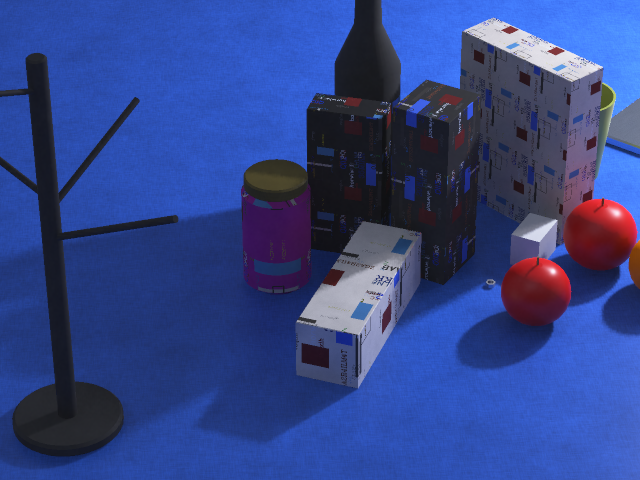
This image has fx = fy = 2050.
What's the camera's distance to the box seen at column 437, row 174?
Approx. 2.23 m

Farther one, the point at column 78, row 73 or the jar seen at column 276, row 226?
The point at column 78, row 73

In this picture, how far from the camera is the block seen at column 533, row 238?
Approx. 2.31 m

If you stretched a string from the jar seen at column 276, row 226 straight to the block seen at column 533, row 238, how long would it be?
Approx. 0.30 m

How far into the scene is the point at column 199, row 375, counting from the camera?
Approx. 2.16 m

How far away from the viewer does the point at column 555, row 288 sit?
Approx. 2.20 m

